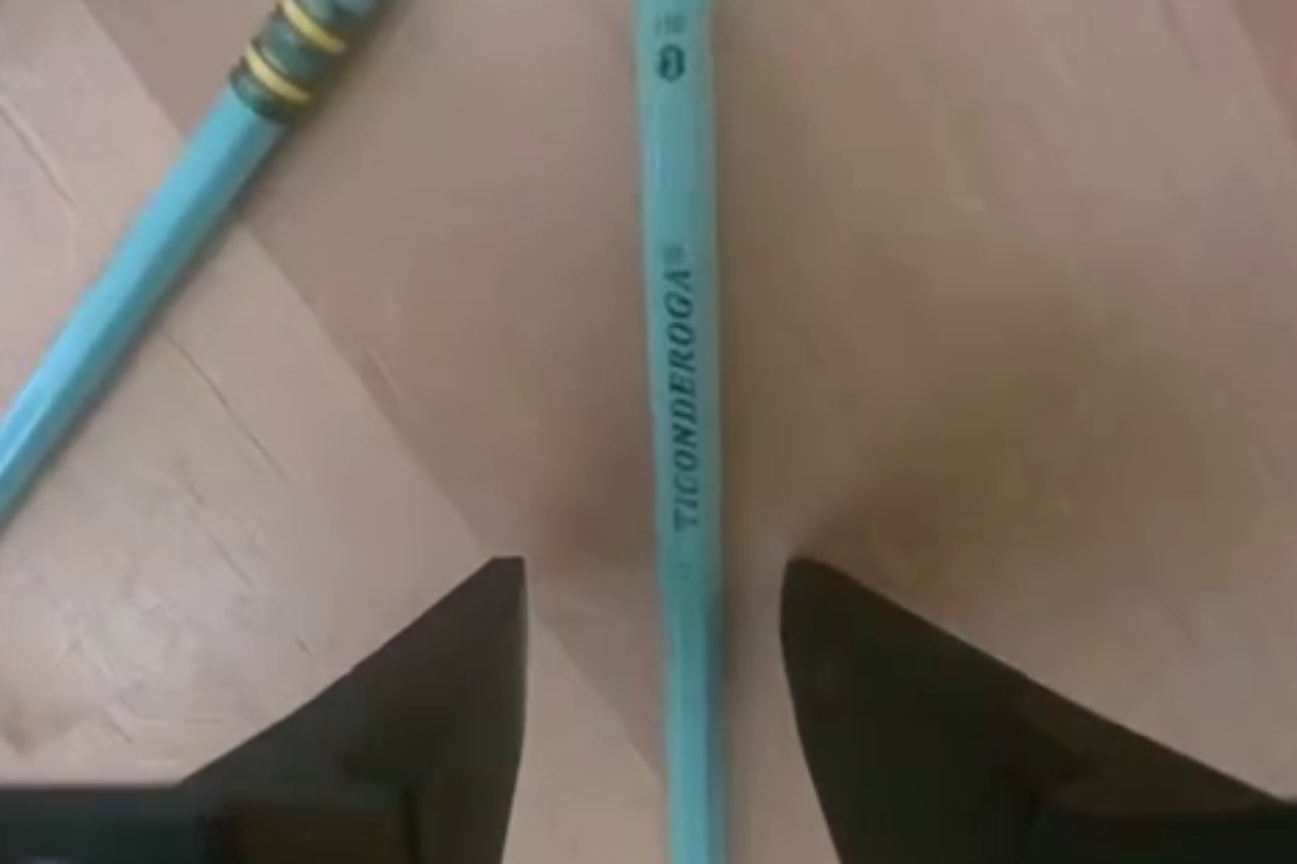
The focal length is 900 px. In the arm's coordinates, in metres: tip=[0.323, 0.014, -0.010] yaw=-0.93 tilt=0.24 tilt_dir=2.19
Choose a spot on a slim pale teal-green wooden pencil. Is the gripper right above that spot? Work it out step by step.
Slim pale teal-green wooden pencil: at (673, 440)
Where the gripper would land: (666, 613)
Offset right in the picture ≈ 0.000 m
Offset up in the picture ≈ 0.024 m
Picture right, in the arm's axes = (cos(yaw), sin(yaw)) = (cos(-0.93), sin(-0.93)) = (0.598, -0.802)
Picture up, in the arm's axes = (-sin(yaw), cos(yaw)) = (0.802, 0.598)
Move = offset right × picture right + offset up × picture up = 0.000 × (0.598, -0.802) + 0.024 × (0.802, 0.598) = (0.019, 0.014) m
New position = tip + move = (0.323, 0.014) + (0.019, 0.014) = (0.342, 0.028) m
Length of the move = √(0.019² + 0.014²) = 0.024 m
Lined up (within 0.02 m)? 0.024 ≥ 0.02, so no
